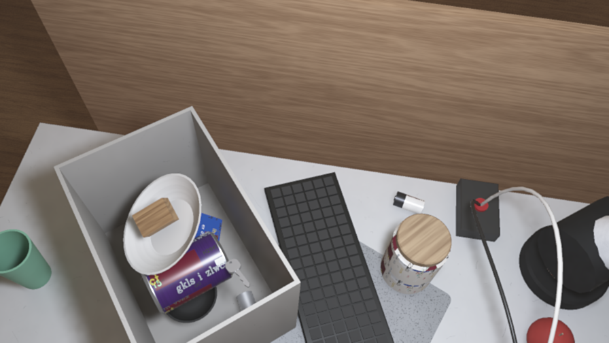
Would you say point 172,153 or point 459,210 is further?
point 459,210

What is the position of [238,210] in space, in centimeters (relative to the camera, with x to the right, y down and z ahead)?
(-9.7, 5.7, 79.2)

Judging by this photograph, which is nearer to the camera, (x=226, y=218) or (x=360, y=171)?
(x=226, y=218)

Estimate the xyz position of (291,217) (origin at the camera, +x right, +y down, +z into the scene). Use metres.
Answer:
(-0.021, 0.077, 0.914)

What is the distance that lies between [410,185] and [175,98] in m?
0.520

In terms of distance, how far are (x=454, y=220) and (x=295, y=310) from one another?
351 millimetres

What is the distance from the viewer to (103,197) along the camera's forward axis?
82.0 cm

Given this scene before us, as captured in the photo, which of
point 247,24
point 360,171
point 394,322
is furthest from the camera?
point 360,171

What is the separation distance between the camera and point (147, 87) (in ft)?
3.660

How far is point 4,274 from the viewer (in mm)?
765

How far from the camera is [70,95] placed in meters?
1.921

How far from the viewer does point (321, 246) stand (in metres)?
0.894

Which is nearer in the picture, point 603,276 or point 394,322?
point 603,276

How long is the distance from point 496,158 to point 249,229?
2.044ft

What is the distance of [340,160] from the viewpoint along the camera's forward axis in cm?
125.1

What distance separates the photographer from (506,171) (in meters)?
1.190

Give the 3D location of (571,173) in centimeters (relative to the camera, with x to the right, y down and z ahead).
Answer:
(57.2, 0.4, 115.7)

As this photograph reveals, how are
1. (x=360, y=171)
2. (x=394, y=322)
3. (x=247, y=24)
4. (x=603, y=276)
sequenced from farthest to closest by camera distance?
1. (x=360, y=171)
2. (x=247, y=24)
3. (x=394, y=322)
4. (x=603, y=276)

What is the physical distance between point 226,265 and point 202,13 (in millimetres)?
435

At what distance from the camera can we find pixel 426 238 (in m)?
0.775

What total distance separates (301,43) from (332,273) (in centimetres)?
39.4

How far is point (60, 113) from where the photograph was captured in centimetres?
188.2

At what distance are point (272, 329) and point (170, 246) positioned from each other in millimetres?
185
